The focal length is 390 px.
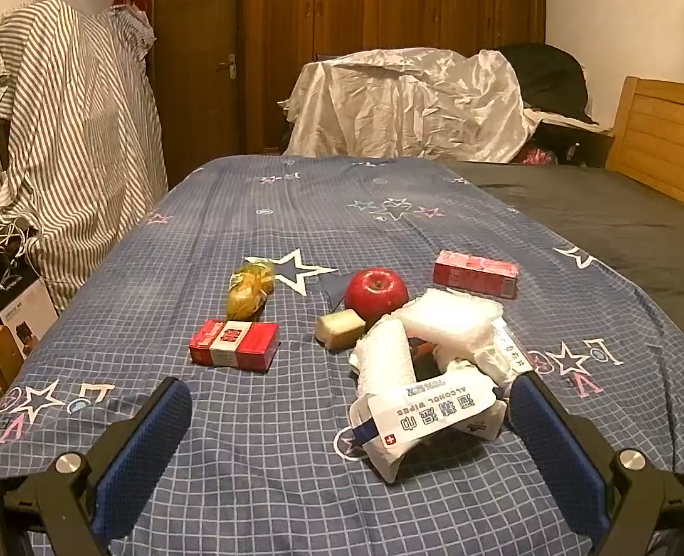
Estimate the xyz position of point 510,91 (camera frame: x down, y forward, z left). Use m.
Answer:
(-0.932, 1.622, -0.836)

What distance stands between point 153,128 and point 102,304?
1.920 metres

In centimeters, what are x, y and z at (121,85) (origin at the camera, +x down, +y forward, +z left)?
(-90.5, 143.4, 105.0)

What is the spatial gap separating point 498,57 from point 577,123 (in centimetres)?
55.8

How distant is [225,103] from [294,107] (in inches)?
41.05

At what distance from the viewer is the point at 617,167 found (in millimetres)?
1494

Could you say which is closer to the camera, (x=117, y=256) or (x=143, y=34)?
(x=117, y=256)

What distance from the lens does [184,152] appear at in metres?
2.434

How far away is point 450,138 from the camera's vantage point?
1.634 m

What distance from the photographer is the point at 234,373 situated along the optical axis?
1.225 feet

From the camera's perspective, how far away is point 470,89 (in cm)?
166.3

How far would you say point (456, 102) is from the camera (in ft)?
5.303

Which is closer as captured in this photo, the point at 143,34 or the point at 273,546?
the point at 273,546

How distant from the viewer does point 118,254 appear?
611 mm

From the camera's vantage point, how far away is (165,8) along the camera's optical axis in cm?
193.7

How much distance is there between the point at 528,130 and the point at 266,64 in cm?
140.7

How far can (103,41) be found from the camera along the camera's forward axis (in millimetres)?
1274

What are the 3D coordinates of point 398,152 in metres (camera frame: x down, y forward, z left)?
(-0.564, 1.656, -0.252)

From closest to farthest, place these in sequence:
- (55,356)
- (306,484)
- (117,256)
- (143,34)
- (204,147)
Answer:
1. (306,484)
2. (55,356)
3. (117,256)
4. (143,34)
5. (204,147)

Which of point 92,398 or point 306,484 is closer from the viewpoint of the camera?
point 306,484

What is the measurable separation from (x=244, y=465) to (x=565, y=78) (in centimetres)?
226.7

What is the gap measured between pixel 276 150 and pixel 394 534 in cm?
207.7

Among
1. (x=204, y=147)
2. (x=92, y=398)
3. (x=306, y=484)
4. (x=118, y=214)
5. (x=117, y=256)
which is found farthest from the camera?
(x=204, y=147)
